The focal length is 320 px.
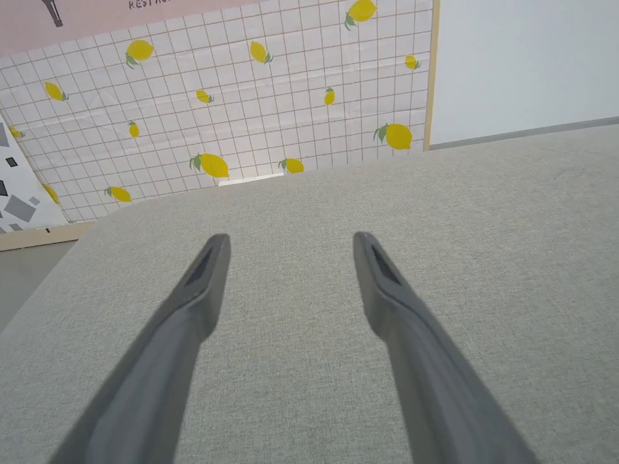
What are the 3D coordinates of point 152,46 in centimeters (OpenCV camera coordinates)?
(-41.4, -49.4, 77.1)

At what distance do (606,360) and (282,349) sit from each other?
0.219 meters

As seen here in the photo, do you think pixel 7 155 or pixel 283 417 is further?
pixel 7 155

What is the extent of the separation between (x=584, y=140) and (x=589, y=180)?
0.149m

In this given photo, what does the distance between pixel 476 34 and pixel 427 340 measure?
1257 mm

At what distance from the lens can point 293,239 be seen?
34.7 cm

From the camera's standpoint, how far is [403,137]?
101.0 centimetres

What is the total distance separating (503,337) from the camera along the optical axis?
23.9cm

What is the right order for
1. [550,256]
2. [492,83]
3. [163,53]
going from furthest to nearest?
[492,83], [163,53], [550,256]

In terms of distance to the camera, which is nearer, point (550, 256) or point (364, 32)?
point (550, 256)

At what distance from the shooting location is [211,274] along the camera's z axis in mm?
87

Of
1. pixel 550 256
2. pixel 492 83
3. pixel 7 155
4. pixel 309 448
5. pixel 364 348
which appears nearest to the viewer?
pixel 309 448

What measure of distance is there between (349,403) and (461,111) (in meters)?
1.215

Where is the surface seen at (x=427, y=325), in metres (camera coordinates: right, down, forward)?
(0.030, 0.024, 0.084)

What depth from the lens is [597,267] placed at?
0.276m

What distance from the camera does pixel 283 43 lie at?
0.814 m

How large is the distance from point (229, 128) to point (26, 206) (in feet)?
2.578

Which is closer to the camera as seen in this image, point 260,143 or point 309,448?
point 309,448

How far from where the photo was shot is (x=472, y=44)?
1035mm

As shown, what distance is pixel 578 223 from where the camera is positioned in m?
0.321

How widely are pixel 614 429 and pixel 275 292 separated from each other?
0.239 m

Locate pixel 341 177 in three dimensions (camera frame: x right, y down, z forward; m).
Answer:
(0.046, -0.081, 0.468)

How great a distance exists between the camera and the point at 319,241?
0.339 metres
